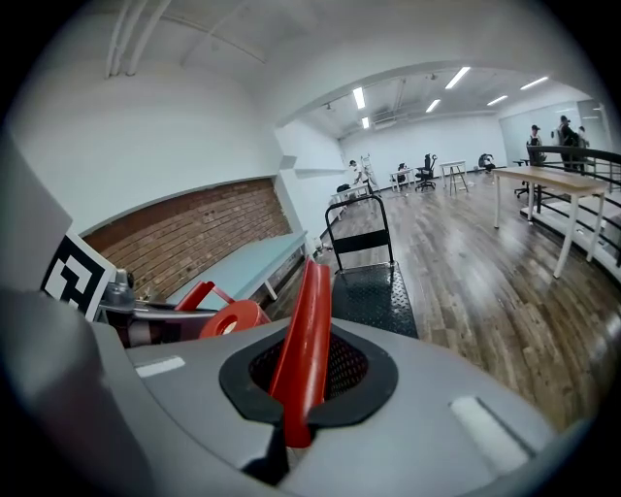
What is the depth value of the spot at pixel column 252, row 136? 1.55 meters
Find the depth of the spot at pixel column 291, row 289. 1.75 meters
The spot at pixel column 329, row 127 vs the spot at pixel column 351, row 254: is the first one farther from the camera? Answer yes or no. Yes
